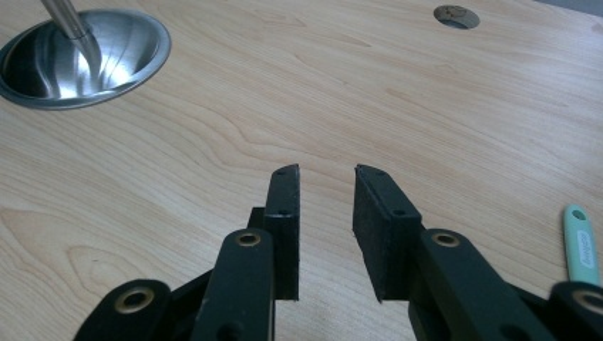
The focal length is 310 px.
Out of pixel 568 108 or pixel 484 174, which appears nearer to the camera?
pixel 484 174

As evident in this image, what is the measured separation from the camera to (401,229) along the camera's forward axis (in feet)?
0.239

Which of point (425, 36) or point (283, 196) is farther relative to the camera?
point (425, 36)

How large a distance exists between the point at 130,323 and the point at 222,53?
0.903ft

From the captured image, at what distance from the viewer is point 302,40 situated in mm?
302

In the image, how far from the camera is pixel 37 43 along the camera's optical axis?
0.901 ft

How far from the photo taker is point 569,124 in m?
0.248

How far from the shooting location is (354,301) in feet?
0.544

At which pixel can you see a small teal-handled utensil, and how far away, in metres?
[580,242], 0.181 metres

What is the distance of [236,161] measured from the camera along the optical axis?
217 millimetres

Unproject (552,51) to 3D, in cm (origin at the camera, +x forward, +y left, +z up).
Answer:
(30.5, -25.0, 11.8)

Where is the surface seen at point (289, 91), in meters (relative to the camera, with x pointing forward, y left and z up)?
(0.259, 0.010, 0.066)

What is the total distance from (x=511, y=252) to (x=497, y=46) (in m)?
0.225

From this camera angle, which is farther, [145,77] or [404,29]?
[404,29]

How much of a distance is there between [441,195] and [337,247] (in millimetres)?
81

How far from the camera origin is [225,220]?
191mm

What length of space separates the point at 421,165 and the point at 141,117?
21.3cm

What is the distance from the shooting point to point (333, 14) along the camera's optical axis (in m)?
0.331
